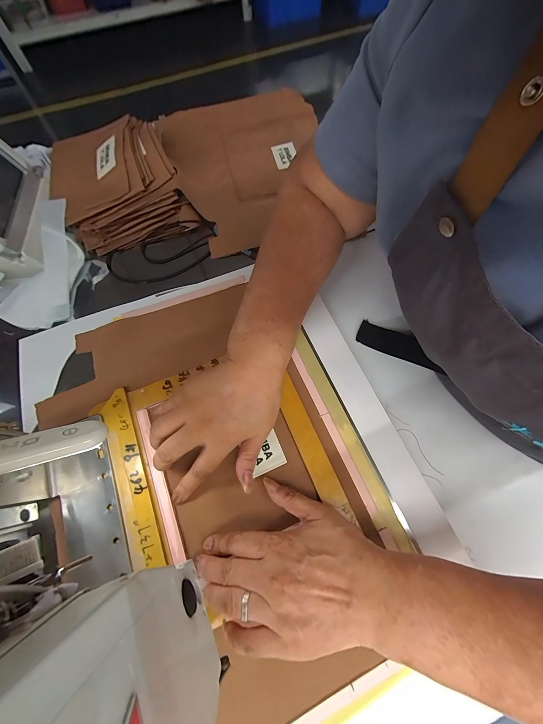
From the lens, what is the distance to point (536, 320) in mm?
167

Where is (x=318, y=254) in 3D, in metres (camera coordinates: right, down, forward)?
(0.051, -0.117, 0.289)

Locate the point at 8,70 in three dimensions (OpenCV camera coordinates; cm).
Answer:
(-148.0, -163.7, 150.2)

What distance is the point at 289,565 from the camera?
205 mm

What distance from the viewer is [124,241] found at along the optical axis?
0.40 meters

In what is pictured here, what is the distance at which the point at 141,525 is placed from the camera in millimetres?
255

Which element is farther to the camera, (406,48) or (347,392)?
(347,392)

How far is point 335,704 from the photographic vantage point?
0.714 feet

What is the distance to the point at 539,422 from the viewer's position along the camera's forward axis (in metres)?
0.18

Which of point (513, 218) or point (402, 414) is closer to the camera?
point (513, 218)

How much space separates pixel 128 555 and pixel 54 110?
2.82 m

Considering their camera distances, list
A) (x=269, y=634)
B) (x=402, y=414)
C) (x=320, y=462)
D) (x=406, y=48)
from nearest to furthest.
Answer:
1. (x=406, y=48)
2. (x=269, y=634)
3. (x=320, y=462)
4. (x=402, y=414)

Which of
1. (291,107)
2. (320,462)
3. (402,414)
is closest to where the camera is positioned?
(320,462)

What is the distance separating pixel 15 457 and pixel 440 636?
0.29m

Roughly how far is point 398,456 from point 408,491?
1.43 inches

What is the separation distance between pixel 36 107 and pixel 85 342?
103.13 inches

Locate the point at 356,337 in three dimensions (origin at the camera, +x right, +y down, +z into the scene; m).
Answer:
(0.114, -0.034, 0.360)

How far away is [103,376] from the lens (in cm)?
31.9

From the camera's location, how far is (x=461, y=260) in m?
0.18

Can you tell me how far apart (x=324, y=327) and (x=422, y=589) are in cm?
26.6

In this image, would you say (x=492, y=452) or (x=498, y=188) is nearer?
(x=498, y=188)

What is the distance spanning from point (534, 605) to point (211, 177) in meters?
0.64

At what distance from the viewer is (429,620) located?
0.564 ft
